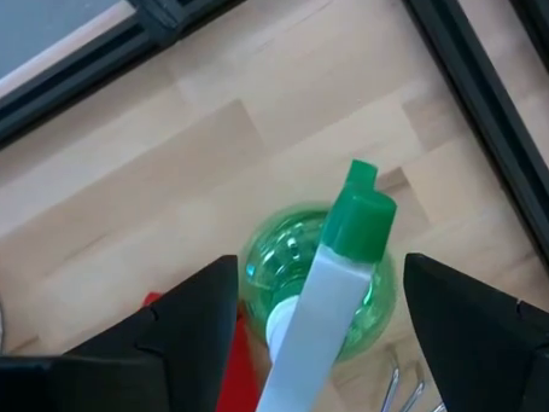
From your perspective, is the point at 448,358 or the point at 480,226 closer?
the point at 448,358

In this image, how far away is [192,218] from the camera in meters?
0.266

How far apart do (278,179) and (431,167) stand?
0.096 meters

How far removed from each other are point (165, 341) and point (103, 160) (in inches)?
9.43

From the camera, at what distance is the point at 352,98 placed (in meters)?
0.245

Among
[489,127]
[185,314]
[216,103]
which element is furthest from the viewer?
[216,103]

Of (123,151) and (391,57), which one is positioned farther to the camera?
(123,151)

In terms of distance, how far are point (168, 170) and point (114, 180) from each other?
40 mm

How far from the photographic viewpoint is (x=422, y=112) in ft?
0.782

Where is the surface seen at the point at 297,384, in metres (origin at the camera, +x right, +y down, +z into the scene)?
(0.006, 0.045, 0.099)

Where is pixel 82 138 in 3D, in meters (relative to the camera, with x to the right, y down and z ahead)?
(-0.132, -0.047, 0.275)

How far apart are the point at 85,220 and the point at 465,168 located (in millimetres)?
255

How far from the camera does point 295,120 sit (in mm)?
251

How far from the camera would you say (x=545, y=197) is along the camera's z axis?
0.216 m

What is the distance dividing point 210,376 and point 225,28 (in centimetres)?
23.0

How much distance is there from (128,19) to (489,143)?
0.231 m

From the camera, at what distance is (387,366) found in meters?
0.249

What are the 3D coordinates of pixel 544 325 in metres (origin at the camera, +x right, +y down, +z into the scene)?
(0.046, 0.020, 0.064)

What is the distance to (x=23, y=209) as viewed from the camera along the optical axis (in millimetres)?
285

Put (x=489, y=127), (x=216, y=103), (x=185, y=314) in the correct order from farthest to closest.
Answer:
(x=216, y=103), (x=489, y=127), (x=185, y=314)

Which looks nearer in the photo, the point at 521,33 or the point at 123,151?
the point at 521,33

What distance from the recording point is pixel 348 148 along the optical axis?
0.247 meters

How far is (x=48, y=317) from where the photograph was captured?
287 millimetres
